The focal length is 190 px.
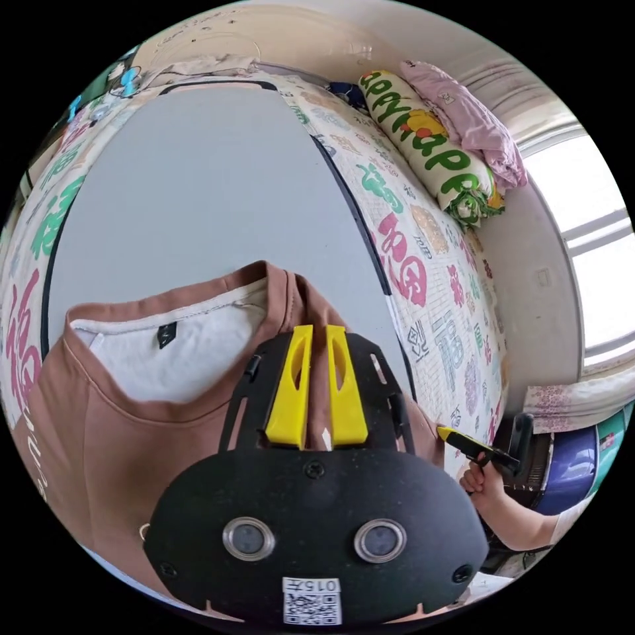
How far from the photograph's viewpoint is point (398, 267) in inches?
13.40

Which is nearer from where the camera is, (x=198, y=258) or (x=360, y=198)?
(x=198, y=258)

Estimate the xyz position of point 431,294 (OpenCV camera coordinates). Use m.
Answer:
(0.265, -0.072, 0.400)

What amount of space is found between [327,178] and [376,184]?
0.595ft

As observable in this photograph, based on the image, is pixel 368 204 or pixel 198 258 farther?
pixel 368 204

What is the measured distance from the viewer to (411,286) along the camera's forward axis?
0.35 m

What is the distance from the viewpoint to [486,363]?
0.62 m

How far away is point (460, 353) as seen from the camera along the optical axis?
0.45 m

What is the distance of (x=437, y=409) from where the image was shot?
1.102ft

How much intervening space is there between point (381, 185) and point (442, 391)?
54.7 centimetres

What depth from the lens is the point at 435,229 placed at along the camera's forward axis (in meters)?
0.55

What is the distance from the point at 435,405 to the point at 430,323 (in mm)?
180

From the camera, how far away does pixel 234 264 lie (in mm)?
186

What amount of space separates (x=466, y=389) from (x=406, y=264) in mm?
436

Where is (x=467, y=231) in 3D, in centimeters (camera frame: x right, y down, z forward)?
(98.6, -62.3, 92.9)

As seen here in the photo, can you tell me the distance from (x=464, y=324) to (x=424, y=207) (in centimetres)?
45.4

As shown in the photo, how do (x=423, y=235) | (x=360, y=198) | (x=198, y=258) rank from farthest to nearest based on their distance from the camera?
1. (x=423, y=235)
2. (x=360, y=198)
3. (x=198, y=258)

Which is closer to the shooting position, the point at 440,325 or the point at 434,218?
the point at 440,325

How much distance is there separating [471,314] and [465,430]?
417 mm

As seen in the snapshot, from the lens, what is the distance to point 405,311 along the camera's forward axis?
321 millimetres

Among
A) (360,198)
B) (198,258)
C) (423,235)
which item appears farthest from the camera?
(423,235)

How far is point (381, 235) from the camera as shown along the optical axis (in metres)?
0.34

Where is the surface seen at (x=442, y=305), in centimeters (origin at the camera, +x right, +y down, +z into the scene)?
(31.7, -4.8, 42.4)
